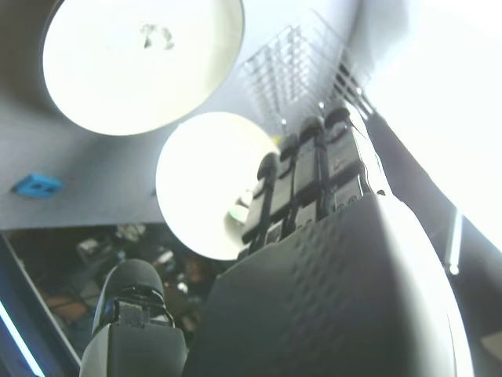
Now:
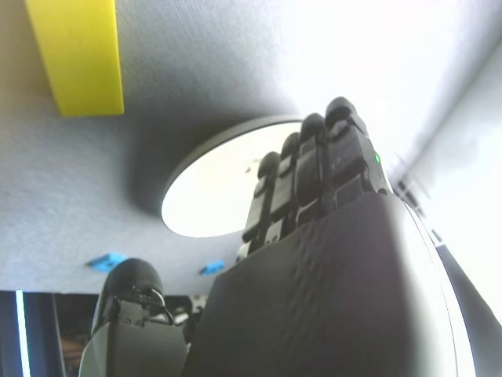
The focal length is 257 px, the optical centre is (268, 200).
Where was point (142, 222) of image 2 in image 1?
[48, 129]
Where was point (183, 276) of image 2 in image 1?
[136, 199]
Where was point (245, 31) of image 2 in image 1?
out of view
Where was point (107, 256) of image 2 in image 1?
[30, 177]
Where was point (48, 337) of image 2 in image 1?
[20, 286]
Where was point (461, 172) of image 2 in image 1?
[389, 33]
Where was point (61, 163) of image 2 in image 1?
out of view
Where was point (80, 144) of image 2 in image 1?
out of view
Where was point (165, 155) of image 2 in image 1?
[28, 26]
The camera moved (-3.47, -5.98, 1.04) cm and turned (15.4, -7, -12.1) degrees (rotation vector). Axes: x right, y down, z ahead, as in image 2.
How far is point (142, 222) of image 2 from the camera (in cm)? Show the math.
In image 1: (48, 129)
Lens distortion: small
With the camera's turn undone = (48, 129) rotated by (-15.4, 7, 12.1) degrees = (117, 167)
Shift in y = 167 - 222 = -55 px
Pixels from centre = 167 - 200 = -33 px
Depth = (focal length × move down - pixels from centre × move ahead) / shift = (257 × (-5.98) - (-33) × 1.04) / (-55) = (-1536.86 - (-34.32)) / (-55) = -1502.54 / (-55) = 27.3 cm
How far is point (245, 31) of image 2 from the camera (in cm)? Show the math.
In image 1: out of view, so can't triangulate
Depth by eye ≈ 15.0 cm
